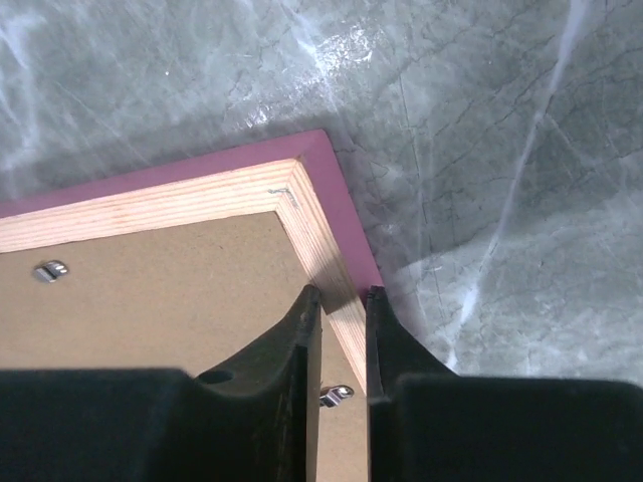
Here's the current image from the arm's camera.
- point (12, 197) depth estimate: 8.2 inches.
- point (471, 94) z-depth: 4.4 inches.
- camera range to point (76, 200): 6.6 inches.
